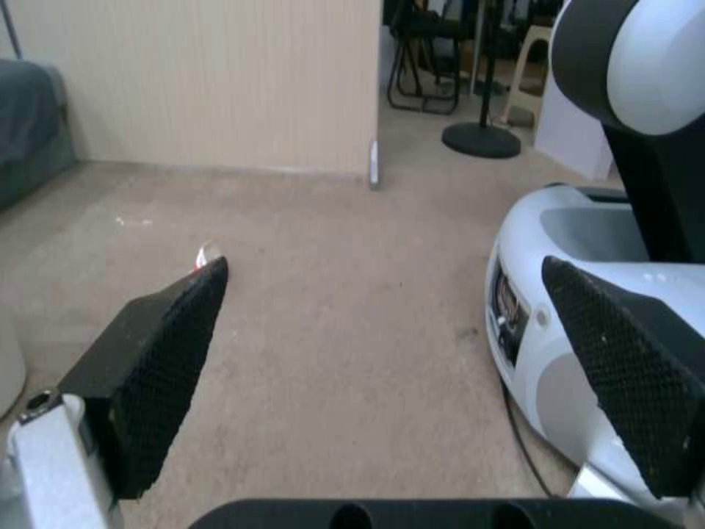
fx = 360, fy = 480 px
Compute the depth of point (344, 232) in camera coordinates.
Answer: 111.5 cm
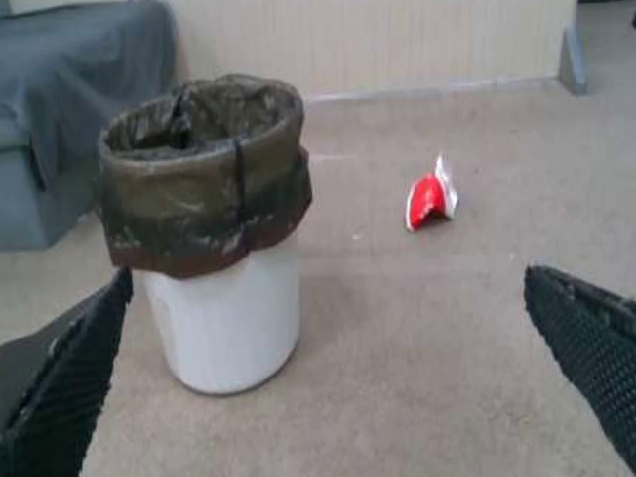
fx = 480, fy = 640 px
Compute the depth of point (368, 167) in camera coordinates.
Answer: 114.0 cm
